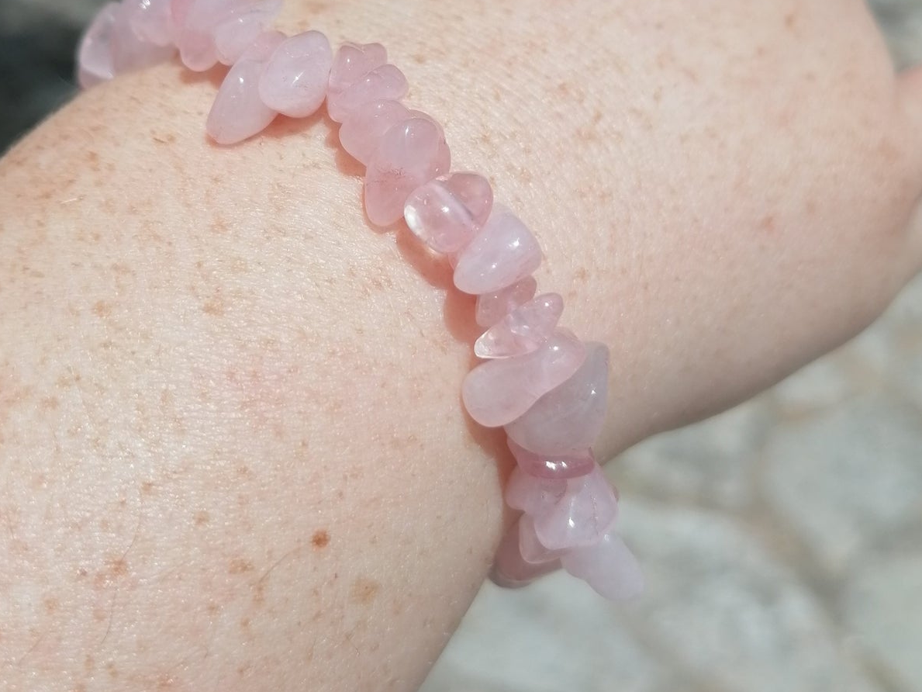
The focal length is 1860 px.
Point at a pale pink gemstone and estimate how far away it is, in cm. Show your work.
Pixel: (520, 380)
Edges: (467, 410), (581, 344)
Size in pixels = √((581 − 467)² + (410 − 344)²) = 132 px
Physical size ≈ 1.1 cm
Depth = focal length × physical size ÷ size in pixels = 1860 × 1.1 ÷ 132 = 15.5 cm
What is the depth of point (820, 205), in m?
0.175
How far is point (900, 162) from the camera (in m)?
0.179
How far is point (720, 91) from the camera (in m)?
0.174
